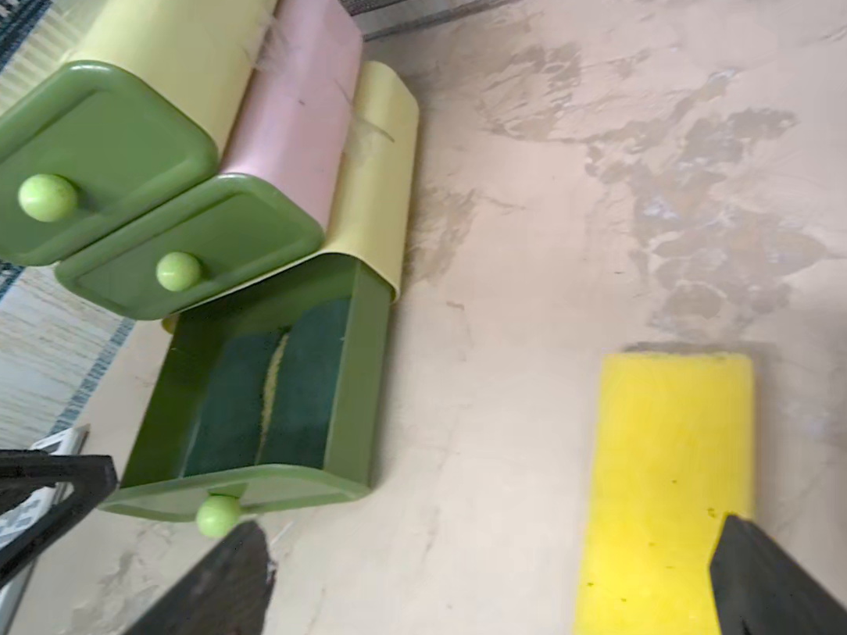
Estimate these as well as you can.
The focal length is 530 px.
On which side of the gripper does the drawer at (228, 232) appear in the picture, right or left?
left

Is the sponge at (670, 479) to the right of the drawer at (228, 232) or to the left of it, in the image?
right

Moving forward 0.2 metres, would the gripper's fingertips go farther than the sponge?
Yep.

